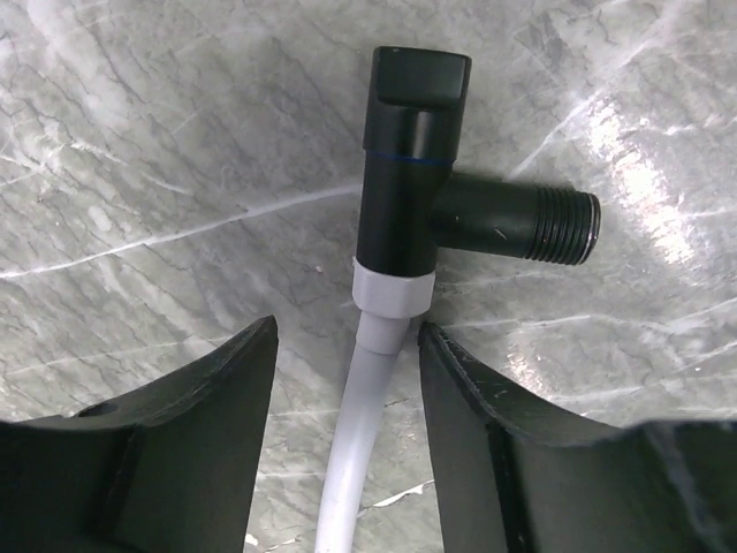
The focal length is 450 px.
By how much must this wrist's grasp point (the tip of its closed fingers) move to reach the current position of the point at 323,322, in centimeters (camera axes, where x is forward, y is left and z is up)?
(1.0, 1.0, 0.3)

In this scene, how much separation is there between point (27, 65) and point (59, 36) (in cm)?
1.7

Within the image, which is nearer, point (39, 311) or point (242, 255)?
point (242, 255)

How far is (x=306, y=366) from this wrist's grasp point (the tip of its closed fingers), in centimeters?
2.8

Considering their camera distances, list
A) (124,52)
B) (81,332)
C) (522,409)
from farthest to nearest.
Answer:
1. (81,332)
2. (124,52)
3. (522,409)

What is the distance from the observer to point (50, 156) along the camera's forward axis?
0.159 metres

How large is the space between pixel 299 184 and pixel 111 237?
0.253 ft

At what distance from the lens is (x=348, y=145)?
0.454 feet

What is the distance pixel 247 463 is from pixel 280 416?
63 mm

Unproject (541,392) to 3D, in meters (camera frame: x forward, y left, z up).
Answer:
(0.153, -0.059, -0.038)

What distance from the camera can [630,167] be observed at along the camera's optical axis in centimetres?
12.5

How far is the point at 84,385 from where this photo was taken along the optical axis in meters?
0.192

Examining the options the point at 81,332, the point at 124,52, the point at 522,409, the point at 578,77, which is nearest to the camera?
the point at 522,409

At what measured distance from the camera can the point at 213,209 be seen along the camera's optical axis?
15.4cm

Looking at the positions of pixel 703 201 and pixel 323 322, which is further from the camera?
pixel 323 322

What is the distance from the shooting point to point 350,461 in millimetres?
152

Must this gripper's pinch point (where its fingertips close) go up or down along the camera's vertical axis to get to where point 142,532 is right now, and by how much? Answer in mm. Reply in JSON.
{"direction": "down", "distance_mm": 21}

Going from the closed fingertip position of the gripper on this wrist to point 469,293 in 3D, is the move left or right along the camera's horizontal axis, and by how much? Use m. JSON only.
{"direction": "right", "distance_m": 0.039}

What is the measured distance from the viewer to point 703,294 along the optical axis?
133mm

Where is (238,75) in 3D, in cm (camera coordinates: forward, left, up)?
(13.8, 3.9, 6.3)

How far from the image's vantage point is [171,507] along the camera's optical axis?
0.235 feet

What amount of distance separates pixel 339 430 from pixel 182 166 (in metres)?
0.103

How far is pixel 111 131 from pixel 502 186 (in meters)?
0.130

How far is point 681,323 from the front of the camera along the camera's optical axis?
137 mm

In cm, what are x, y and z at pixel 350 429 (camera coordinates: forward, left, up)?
(14.9, 0.5, -4.9)

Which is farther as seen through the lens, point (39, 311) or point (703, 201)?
point (39, 311)

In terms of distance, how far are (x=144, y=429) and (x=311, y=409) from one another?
4.50 inches
